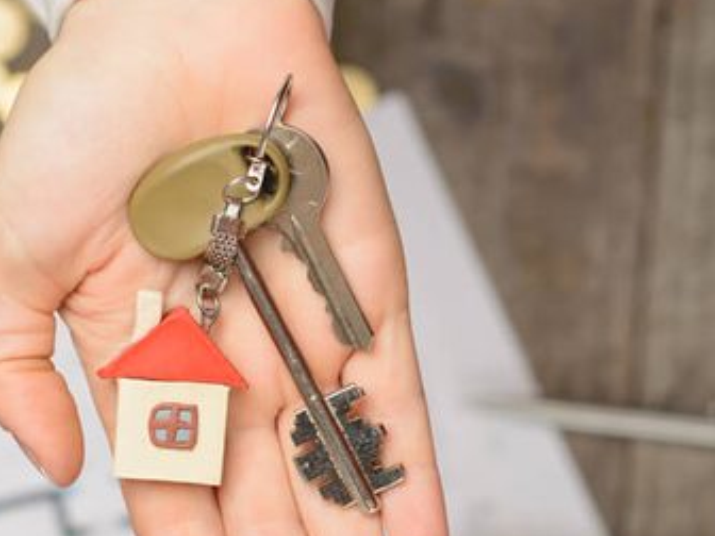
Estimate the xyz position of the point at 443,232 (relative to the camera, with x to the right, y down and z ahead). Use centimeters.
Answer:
(4, -2, 73)

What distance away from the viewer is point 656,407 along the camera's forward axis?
29.2 inches

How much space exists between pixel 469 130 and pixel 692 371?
153mm

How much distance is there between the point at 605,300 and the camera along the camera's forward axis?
74 cm

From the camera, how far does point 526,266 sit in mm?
741

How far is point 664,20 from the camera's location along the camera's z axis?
755mm

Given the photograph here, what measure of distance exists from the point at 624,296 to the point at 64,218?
0.30 m

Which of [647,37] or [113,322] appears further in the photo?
[647,37]

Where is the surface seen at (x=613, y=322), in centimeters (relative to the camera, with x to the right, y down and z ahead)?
(12, 3, 74)

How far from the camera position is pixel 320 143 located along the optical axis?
0.58m

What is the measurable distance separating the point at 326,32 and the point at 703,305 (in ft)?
0.81

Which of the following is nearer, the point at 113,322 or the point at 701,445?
the point at 113,322

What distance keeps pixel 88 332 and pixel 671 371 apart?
299 millimetres

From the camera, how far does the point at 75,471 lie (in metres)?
0.54

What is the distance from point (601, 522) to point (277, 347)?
0.23m

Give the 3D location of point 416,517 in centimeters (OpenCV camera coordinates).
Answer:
(2, 9, 55)

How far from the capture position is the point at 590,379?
0.74 meters

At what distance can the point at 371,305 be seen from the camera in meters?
0.58

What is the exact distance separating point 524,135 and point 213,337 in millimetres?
225

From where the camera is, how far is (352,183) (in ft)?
1.91
